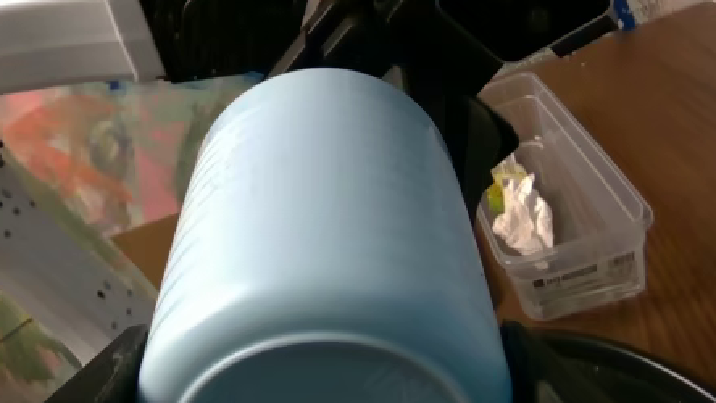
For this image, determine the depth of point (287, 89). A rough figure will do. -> 0.12 metres
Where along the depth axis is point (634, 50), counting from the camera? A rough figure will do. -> 0.80 metres
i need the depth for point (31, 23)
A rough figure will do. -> 0.24 metres
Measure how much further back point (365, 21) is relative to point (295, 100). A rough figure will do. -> 0.06 metres
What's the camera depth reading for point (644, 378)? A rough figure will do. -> 0.43 metres
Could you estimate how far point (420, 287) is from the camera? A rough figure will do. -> 0.08 metres
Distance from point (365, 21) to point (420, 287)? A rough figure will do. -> 0.12 metres
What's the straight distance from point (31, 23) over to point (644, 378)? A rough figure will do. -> 0.49 metres
